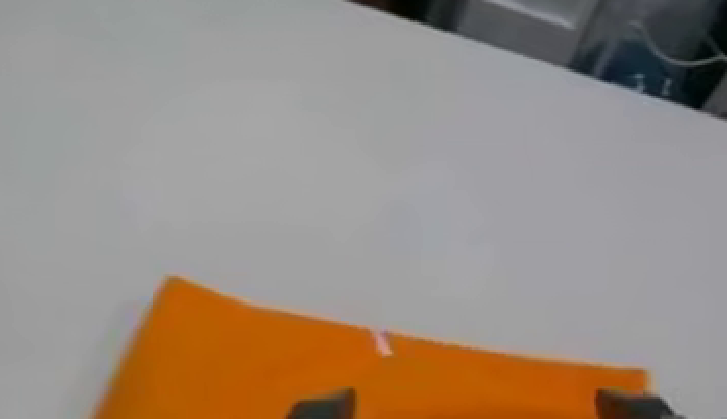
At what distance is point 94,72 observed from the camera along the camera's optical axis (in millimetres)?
446

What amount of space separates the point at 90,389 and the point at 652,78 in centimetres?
176.7

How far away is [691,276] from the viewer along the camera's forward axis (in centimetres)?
44.1

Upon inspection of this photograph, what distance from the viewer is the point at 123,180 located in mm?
383

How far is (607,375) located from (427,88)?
0.889 ft

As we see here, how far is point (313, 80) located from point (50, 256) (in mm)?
231

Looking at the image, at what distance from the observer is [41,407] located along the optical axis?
0.280 metres

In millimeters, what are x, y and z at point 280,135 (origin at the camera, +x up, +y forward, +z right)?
(47, 445, -51)

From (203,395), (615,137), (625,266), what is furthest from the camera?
(615,137)

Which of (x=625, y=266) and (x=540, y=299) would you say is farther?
(x=625, y=266)

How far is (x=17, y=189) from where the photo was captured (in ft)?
1.182

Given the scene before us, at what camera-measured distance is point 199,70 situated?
0.473 m

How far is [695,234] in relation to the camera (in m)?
0.481

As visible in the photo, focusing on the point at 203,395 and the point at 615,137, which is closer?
the point at 203,395

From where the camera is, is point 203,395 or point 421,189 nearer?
point 203,395

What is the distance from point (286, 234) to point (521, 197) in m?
0.173

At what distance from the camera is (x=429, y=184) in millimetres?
445

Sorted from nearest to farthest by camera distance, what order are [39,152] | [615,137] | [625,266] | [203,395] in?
[203,395] → [39,152] → [625,266] → [615,137]

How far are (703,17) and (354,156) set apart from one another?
1827mm

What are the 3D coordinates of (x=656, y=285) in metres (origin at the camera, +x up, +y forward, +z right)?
(-0.050, 0.426, 0.196)

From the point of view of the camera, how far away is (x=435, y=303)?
368 mm

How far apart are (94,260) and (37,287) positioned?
0.090ft

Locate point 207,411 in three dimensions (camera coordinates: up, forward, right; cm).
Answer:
(-8.6, 29.1, -6.5)
